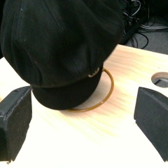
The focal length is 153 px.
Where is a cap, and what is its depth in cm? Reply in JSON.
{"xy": [60, 45], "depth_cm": 20.1}
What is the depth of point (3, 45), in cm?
24.5
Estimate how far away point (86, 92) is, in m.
0.283
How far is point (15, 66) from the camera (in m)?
0.249
